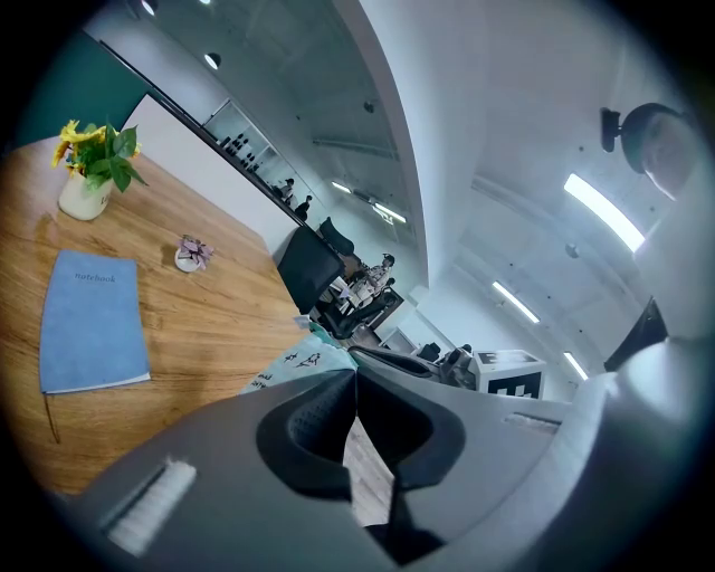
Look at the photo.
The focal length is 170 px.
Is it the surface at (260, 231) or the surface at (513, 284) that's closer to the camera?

The surface at (260, 231).

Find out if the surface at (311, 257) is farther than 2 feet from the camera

Yes.

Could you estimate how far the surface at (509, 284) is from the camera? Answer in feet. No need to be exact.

Approx. 10 feet.

